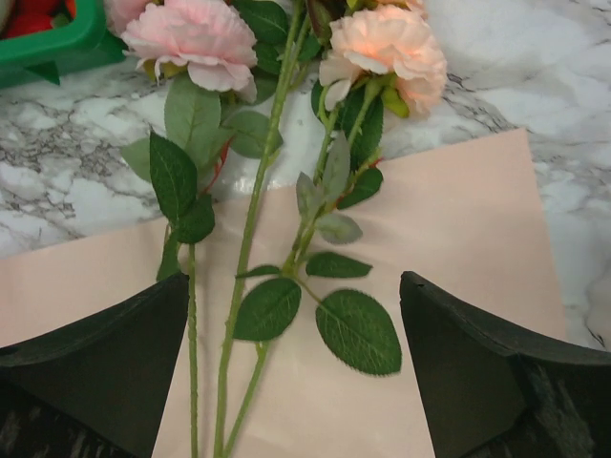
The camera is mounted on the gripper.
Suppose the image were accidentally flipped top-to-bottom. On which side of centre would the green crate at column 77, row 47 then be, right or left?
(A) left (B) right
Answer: A
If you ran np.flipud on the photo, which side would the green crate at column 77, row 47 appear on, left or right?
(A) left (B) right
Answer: A
